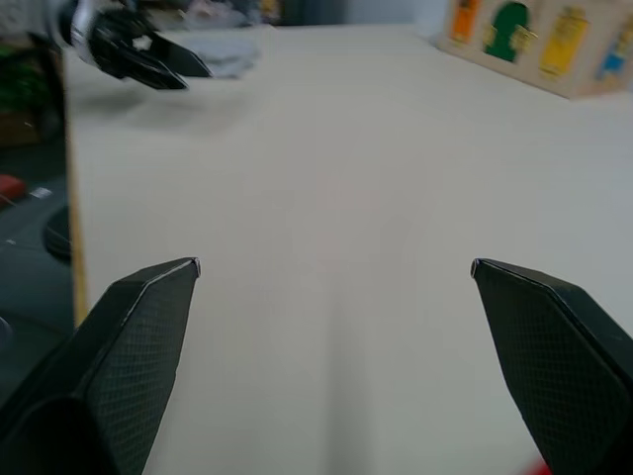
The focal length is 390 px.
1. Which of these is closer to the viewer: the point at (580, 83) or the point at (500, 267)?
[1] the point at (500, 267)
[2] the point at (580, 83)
[1] the point at (500, 267)
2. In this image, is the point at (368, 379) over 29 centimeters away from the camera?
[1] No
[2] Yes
[1] No
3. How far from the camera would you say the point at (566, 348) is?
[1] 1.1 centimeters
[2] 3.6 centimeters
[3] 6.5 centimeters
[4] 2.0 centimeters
[3] 6.5 centimeters
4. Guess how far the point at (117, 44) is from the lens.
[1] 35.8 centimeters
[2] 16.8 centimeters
[1] 35.8 centimeters
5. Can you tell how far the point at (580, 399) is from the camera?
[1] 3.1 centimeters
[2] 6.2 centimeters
[2] 6.2 centimeters
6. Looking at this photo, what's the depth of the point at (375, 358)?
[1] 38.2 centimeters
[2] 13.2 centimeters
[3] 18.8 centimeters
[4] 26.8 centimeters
[3] 18.8 centimeters
